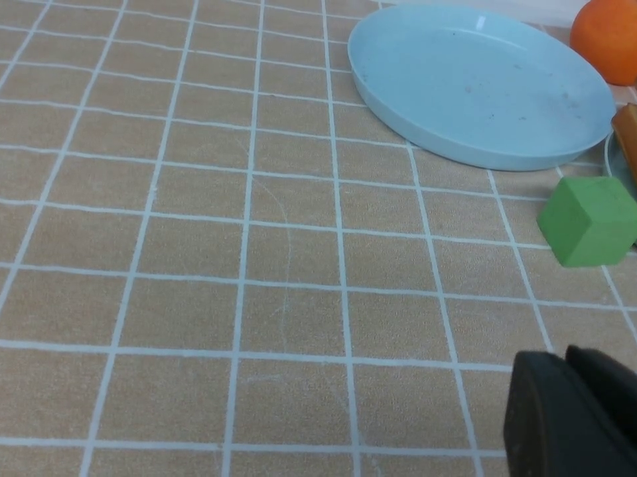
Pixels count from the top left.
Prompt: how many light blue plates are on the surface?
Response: just one

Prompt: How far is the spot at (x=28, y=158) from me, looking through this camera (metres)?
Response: 0.304

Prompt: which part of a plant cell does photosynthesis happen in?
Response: the chloroplast

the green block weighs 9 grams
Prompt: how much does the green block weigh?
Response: it weighs 9 grams.

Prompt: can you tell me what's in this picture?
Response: a tan tiled surface with pale grout lines, holding a light blue plate, a green block and a round orange object near the top right, with a dark gripper in the bottom right corner.

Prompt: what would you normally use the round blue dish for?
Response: serving or holding food

